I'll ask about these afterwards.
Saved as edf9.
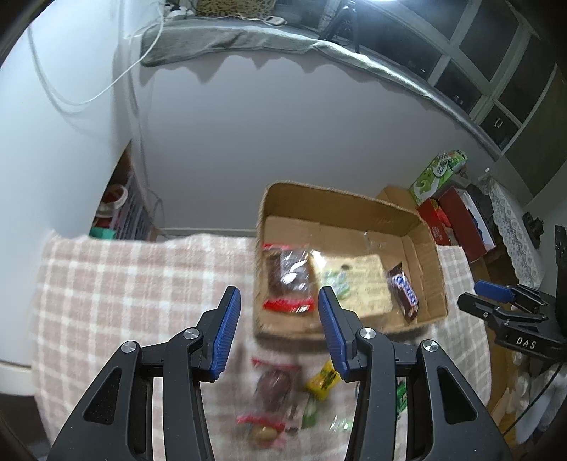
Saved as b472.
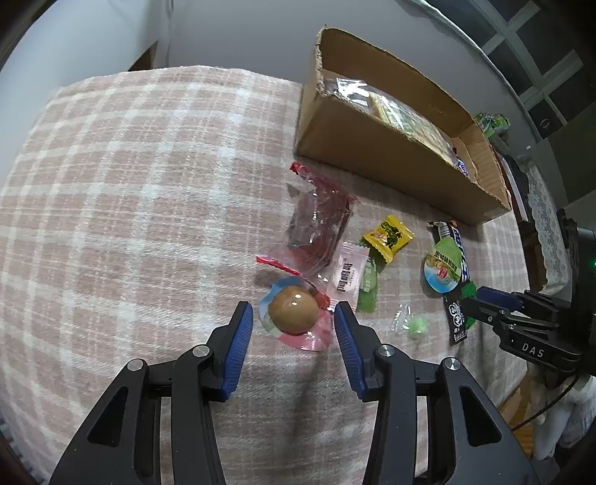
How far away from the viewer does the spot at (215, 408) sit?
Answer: roughly 103 millimeters
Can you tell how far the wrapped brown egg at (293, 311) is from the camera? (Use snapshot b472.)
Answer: roughly 122 millimeters
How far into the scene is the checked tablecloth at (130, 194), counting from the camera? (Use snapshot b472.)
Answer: roughly 123 millimeters
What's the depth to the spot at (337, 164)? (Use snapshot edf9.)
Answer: roughly 724 millimeters
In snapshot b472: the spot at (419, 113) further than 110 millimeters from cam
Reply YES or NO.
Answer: YES
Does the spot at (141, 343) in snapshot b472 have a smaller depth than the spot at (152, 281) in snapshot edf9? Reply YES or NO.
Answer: YES
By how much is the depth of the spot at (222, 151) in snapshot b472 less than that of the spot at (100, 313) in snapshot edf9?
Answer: 27 millimeters
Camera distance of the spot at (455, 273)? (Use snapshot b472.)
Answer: roughly 165 millimeters
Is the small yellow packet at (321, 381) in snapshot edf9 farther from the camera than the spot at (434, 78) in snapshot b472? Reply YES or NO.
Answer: NO
